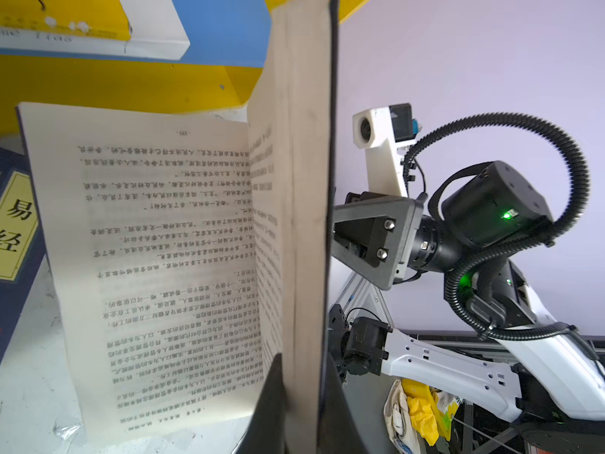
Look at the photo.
Is the spot at <556, 347> nearer the camera than the spot at <163, 396>, or is it the reverse? Tell me briefly.
It's the spot at <163, 396>.
Is the spot at <23, 365> nearer the camera than the spot at <281, 437>, or is it the reverse? Tell me briefly.
It's the spot at <281, 437>.
Is the spot at <571, 403> nearer the camera than the spot at <475, 301>, or is it the reverse? Tell me briefly.
It's the spot at <475, 301>.
If I'm looking through this camera, how far away is the spot at <38, 288>? Tell me briefly.
Looks like 26.0 centimeters.
How far apart are the spot at <163, 396> and the spot at <281, 437> in real space, point to point? Tell me briefly.
Close to 15.2 centimeters.
How long would a straight line from the spot at <556, 347> to the spot at <23, 365> be? Tell me briefly.
About 53.1 centimeters.
